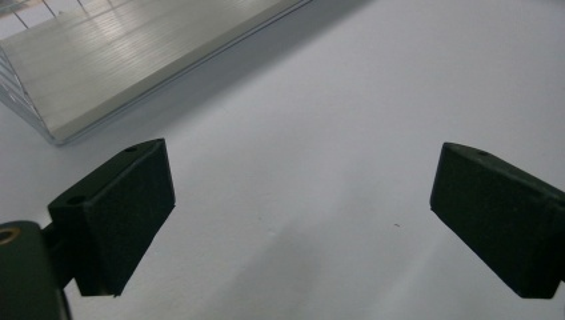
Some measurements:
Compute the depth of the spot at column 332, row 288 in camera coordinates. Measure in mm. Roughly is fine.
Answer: Estimated at 134 millimeters.
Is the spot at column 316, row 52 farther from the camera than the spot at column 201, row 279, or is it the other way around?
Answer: The spot at column 316, row 52 is more distant.
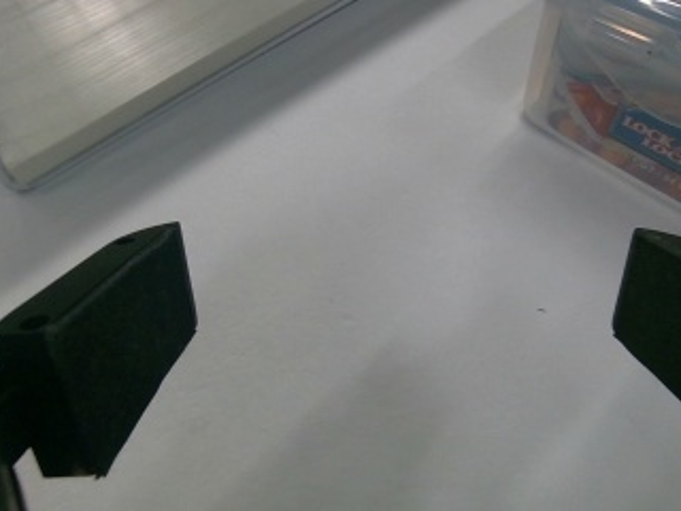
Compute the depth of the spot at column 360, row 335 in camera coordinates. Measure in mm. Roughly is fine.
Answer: Estimated at 154 millimeters.
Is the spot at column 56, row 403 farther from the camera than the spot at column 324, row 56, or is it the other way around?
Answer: The spot at column 324, row 56 is more distant.
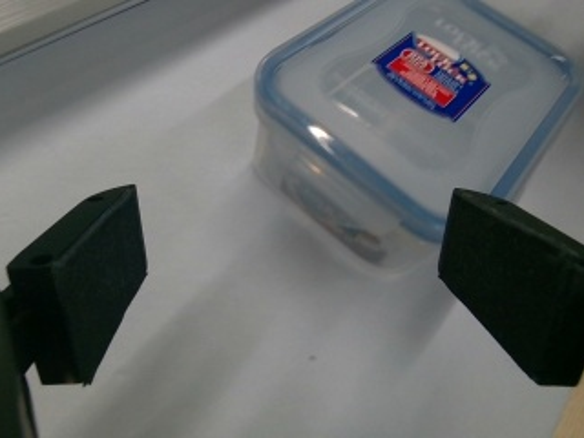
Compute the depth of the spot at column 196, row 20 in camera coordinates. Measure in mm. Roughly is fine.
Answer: Estimated at 216 millimeters.
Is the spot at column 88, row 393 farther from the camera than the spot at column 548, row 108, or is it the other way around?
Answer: The spot at column 548, row 108 is more distant.
